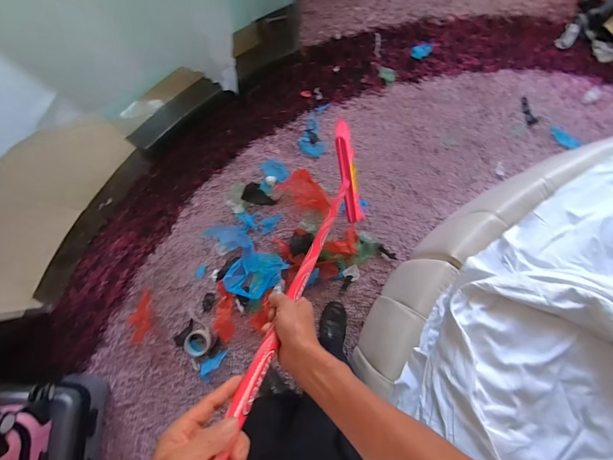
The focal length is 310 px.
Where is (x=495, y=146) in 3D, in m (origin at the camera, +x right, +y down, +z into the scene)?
(0.748, -0.331, 1.228)

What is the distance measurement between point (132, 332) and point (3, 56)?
0.931 meters

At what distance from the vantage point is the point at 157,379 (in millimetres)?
1124

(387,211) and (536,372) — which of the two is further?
(387,211)

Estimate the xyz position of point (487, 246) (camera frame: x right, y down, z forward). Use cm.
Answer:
(47.6, 4.3, 81.7)

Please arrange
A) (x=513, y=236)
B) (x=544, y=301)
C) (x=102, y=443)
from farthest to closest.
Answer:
(x=102, y=443)
(x=513, y=236)
(x=544, y=301)

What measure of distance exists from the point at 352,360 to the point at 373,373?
0.792 feet

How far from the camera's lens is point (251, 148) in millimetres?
1205

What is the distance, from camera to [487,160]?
1221mm

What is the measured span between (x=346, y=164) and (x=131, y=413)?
1160 mm

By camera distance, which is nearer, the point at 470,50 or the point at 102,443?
the point at 102,443

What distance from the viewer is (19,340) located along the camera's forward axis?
3.743ft

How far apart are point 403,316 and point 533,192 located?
50.1 centimetres

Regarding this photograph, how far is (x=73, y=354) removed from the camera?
1.123 m

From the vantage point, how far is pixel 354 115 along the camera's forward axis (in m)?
1.236

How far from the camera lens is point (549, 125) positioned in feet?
4.048

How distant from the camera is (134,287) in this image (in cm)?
115.2

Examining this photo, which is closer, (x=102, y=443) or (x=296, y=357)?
(x=296, y=357)

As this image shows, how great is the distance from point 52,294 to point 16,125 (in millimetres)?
803

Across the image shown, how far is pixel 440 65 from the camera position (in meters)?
1.260

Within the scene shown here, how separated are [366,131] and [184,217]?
0.791 m

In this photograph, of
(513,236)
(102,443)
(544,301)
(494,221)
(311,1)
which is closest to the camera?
(544,301)

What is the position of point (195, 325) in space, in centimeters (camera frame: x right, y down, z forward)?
(-41.3, 35.6, 113.9)
